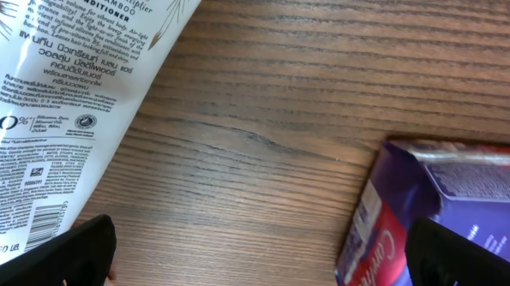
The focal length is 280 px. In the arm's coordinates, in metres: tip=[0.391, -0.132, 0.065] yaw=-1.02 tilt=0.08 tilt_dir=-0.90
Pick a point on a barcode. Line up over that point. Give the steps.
Barcode: pixel (45, 225)
Going straight down, the gripper lands at: (243, 137)
Offset right in the picture ≈ -0.097 m
Offset up in the picture ≈ -0.027 m
Picture right, in the arm's axes = (cos(yaw), sin(yaw)) = (cos(-1.02), sin(-1.02)) = (0.523, -0.852)
Picture up, in the arm's axes = (-sin(yaw), cos(yaw)) = (0.852, 0.523)
Move = offset right × picture right + offset up × picture up = -0.097 × (0.523, -0.852) + (-0.027) × (0.852, 0.523) = (-0.074, 0.069) m
Goal = tip + move = (0.391, -0.132) + (-0.074, 0.069) = (0.317, -0.063) m
Distance to move = √((-0.074)² + 0.069²) = 0.101 m
Already lined up (within 0.02 m)? 0.101 ≥ 0.02, so no
